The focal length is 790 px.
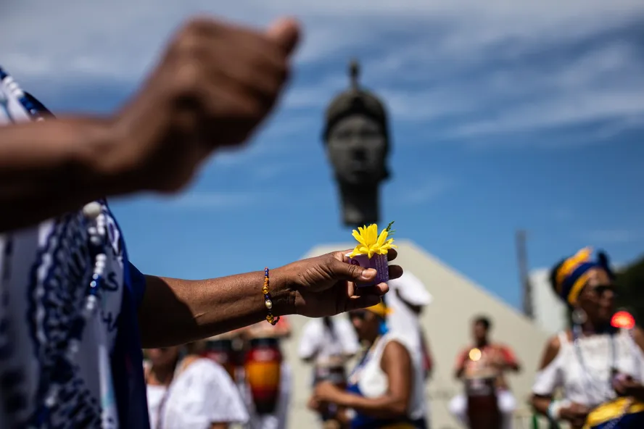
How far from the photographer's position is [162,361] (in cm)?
660

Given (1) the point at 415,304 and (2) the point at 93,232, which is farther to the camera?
(1) the point at 415,304

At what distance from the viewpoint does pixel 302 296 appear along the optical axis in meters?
2.25

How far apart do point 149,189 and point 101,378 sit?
0.53m

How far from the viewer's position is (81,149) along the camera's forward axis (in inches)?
44.2

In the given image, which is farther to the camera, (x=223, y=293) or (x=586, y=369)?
(x=586, y=369)

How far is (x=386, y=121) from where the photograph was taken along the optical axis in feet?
42.0

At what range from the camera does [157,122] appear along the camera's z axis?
109 cm

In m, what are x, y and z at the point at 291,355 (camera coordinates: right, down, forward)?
(-0.69, 3.22, 18.02)

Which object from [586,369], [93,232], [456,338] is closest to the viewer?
[93,232]

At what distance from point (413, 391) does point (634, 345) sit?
152 centimetres

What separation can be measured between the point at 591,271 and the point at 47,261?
15.5 ft

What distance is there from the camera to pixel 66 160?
3.68 ft

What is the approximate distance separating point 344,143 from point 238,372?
159 inches

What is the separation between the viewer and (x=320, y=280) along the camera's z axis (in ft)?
7.23

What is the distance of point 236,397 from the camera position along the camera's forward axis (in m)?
6.96

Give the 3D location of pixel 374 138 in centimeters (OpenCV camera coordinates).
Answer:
(83, -120, 1249)

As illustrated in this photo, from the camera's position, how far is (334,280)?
220 cm

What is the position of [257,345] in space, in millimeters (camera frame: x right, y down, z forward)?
(-732, 1492, 9008)

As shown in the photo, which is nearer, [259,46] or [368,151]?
[259,46]

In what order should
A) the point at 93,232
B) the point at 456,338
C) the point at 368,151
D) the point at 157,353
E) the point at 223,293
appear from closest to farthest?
1. the point at 93,232
2. the point at 223,293
3. the point at 157,353
4. the point at 368,151
5. the point at 456,338

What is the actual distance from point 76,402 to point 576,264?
186 inches

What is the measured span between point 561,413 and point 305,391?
485 inches
